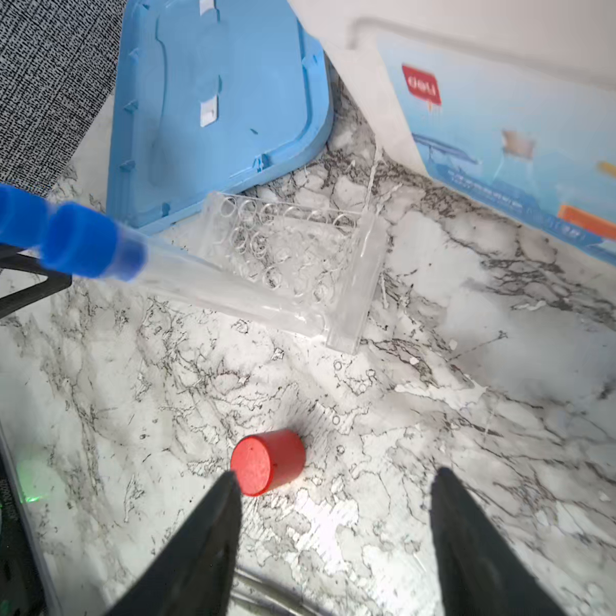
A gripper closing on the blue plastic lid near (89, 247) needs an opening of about 1.4 cm.
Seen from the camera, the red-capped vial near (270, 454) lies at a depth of 18.5 cm.
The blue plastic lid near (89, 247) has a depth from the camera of 8.0 cm.
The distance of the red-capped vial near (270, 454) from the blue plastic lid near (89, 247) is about 14.0 cm.
